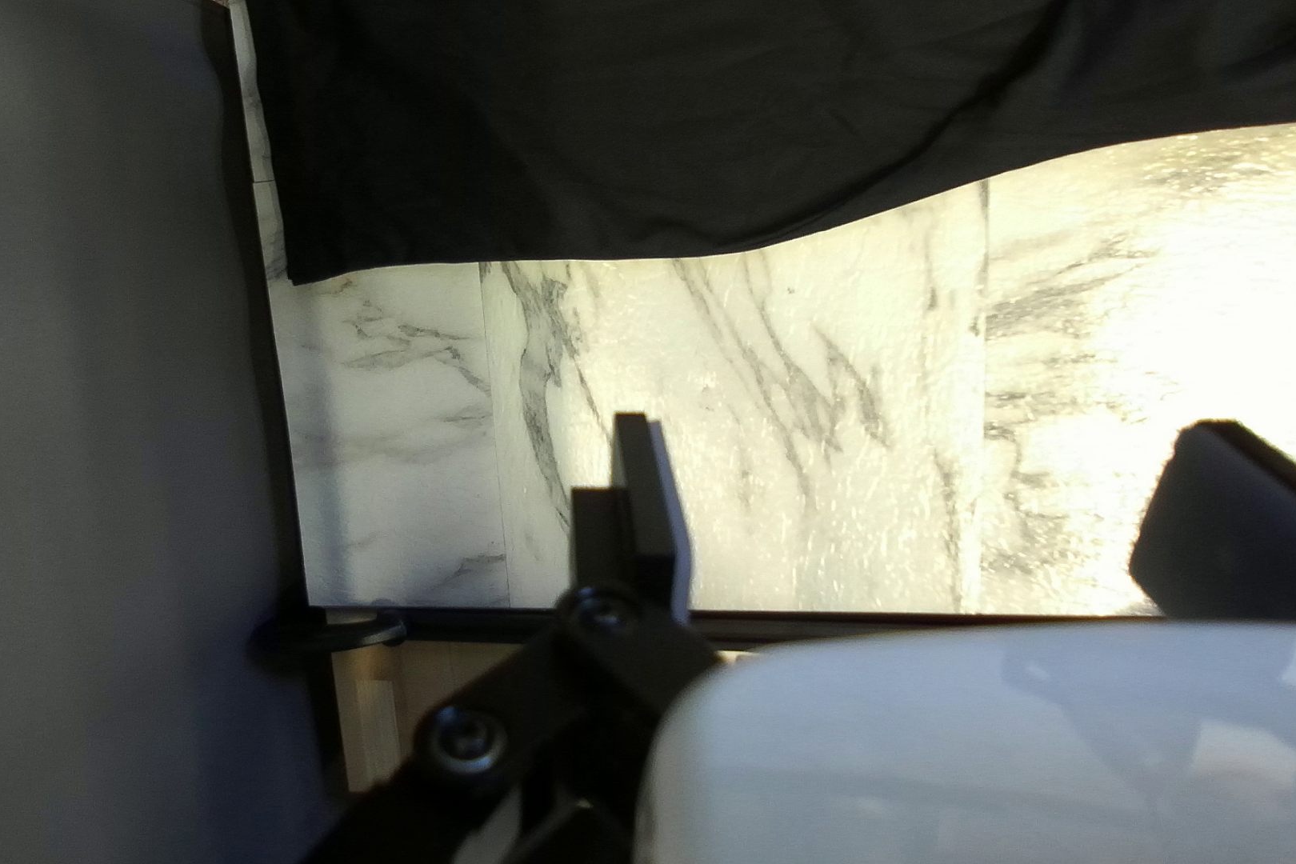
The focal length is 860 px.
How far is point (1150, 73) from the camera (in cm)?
45.8
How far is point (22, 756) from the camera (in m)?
0.443
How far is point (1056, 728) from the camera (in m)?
0.068
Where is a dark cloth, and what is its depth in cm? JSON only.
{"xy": [538, 127], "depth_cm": 54.1}
